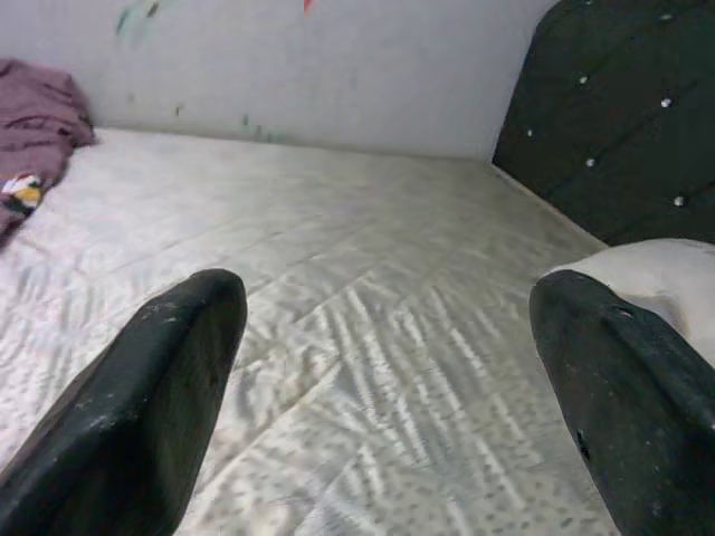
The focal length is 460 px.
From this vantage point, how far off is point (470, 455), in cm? That's 52.7 centimeters.
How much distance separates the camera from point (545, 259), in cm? It's about 100.8 centimeters away.
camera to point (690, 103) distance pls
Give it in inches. 37.2 inches.
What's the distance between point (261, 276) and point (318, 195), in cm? Around 38.1 centimeters.
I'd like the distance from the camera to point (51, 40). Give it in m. I'd estimate 1.105 meters.
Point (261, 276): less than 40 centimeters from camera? no
